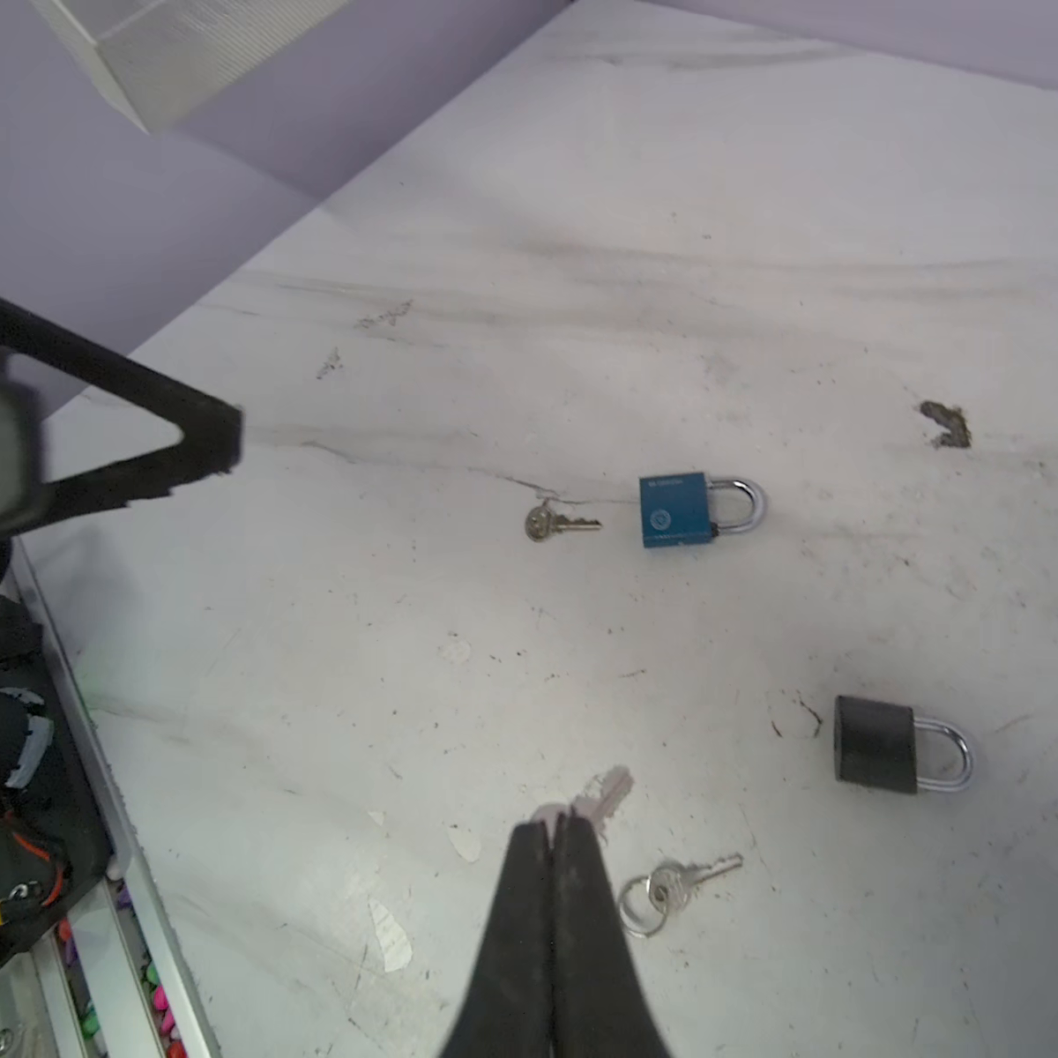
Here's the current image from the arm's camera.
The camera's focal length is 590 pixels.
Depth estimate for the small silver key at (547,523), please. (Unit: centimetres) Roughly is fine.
The camera is 34 cm from the small silver key at (547,523).
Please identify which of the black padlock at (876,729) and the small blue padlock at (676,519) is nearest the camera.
The black padlock.
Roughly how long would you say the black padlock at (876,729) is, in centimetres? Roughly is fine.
It's 6 cm long.
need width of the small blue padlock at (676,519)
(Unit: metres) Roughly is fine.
My estimate is 0.04 m.
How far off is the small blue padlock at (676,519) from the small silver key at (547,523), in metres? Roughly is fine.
approx 0.07 m
